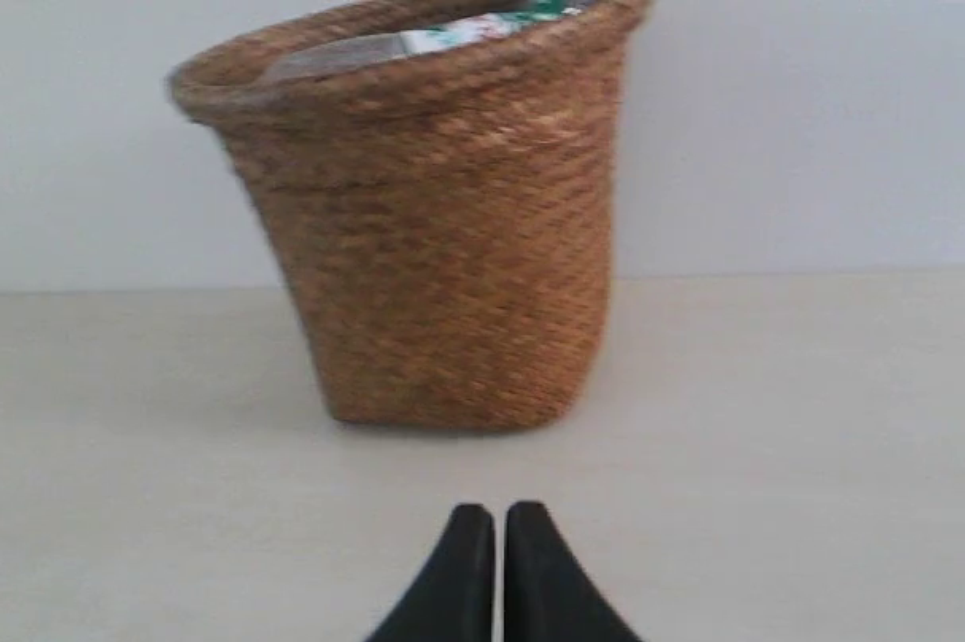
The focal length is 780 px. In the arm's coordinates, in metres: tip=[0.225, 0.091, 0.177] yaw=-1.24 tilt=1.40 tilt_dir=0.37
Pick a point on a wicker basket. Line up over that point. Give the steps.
Wicker basket: at (430, 191)
Spot straight below the gripper: below the image
Error right in the image: about -0.038 m
Error up in the image: about 0.263 m
Image right, in the arm's axes = (cos(yaw), sin(yaw)) = (cos(-1.24), sin(-1.24)) = (0.325, -0.946)
Image up, in the arm's axes = (-sin(yaw), cos(yaw)) = (0.946, 0.325)
Move = error right * image right + error up * image up = -0.038 * (0.325, -0.946) + 0.263 * (0.946, 0.325) = (0.236, 0.121) m
New position = tip + move = (0.225, 0.091) + (0.236, 0.121) = (0.461, 0.212) m
Distance to move = sqrt(0.236^2 + 0.121^2) = 0.265 m
Lined up before the move (within 0.02 m)? 0.265 >= 0.02, so no
